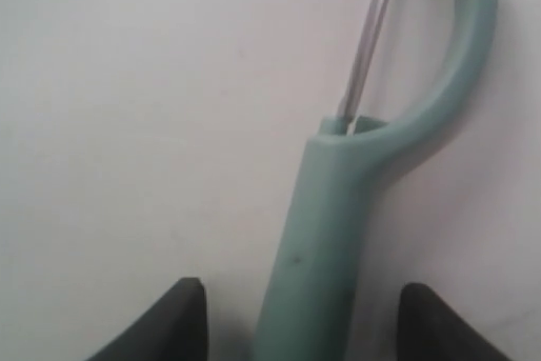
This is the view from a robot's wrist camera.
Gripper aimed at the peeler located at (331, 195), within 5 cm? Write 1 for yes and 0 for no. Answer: 1
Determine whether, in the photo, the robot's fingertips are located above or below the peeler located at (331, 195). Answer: below
